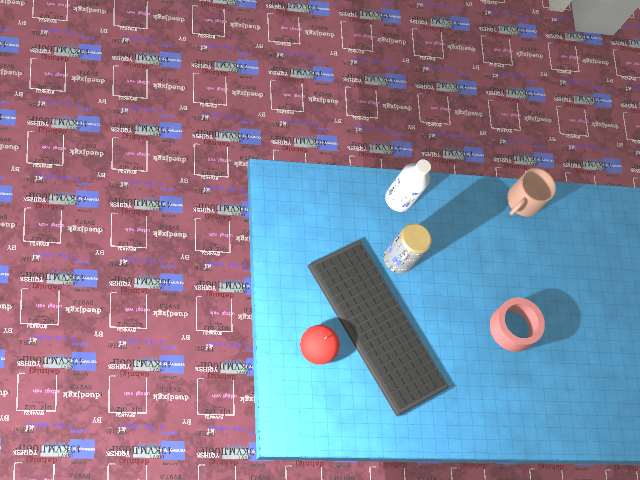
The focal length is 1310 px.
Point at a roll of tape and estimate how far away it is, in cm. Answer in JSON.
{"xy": [528, 314], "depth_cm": 276.9}
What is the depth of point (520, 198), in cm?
284.2
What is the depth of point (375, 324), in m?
2.672
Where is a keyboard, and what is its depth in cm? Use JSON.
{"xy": [378, 327], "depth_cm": 267.1}
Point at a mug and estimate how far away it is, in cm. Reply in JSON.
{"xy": [531, 192], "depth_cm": 291.4}
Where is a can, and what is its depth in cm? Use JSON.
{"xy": [407, 248], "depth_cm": 264.3}
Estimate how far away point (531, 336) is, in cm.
272.2
